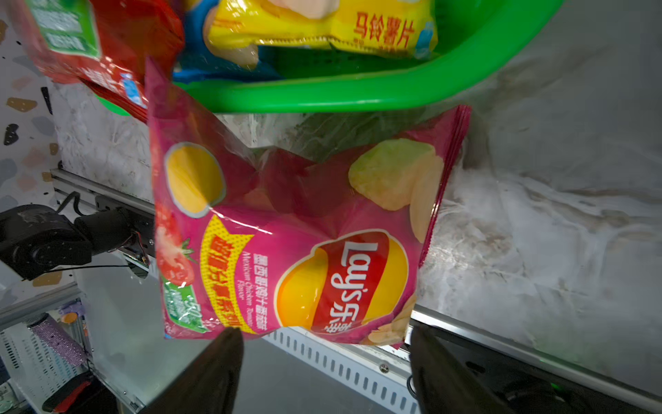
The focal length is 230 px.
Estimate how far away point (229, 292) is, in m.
0.137
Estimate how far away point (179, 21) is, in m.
0.174
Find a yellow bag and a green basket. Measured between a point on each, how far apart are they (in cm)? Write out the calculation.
Yellow bag: at (387, 28), depth ≈ 14.5 cm
Green basket: at (336, 81), depth ≈ 13.0 cm
Difference in the image plane ≈ 5.0 cm
Depth difference = 14.5 - 13.0 = 1.5 cm
Total distance = √(difference in the image plane² + depth difference²) = √(5.0² + 1.5²) = 5.2 cm
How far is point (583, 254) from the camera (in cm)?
17.0
